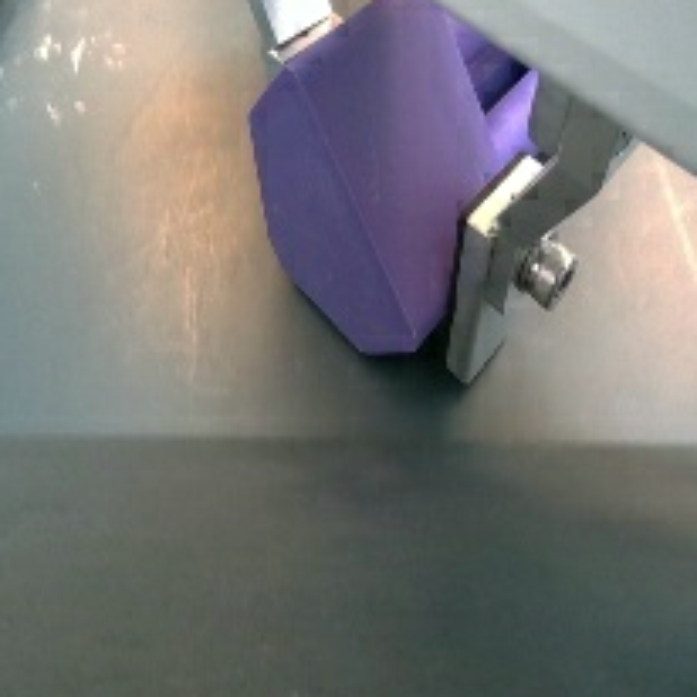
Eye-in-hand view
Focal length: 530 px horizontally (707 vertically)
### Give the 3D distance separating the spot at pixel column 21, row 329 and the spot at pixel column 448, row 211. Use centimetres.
approx 12.2 cm

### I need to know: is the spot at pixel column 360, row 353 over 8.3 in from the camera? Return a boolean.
false

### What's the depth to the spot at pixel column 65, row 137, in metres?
The spot at pixel column 65, row 137 sits about 0.189 m away.

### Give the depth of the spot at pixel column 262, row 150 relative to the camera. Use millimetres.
Somewhere near 140 mm.

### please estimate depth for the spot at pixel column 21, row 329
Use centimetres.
It's about 15.3 cm away.

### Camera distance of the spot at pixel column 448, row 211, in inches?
Somewhere near 5.0 in.

